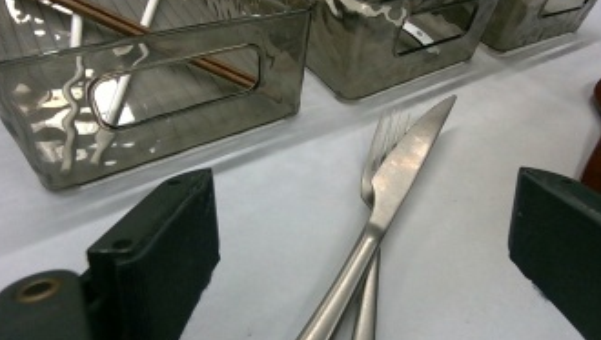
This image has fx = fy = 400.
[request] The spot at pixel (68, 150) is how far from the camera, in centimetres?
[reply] 19.4 centimetres, roughly.
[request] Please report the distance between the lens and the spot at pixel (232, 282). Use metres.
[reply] That's 0.184 metres.
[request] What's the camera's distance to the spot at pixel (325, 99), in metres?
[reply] Looks like 0.282 metres.
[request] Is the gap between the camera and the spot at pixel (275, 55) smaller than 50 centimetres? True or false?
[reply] true
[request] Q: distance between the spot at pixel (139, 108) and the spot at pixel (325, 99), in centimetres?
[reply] roughly 12.2 centimetres
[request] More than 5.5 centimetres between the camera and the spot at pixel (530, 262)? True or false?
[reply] true
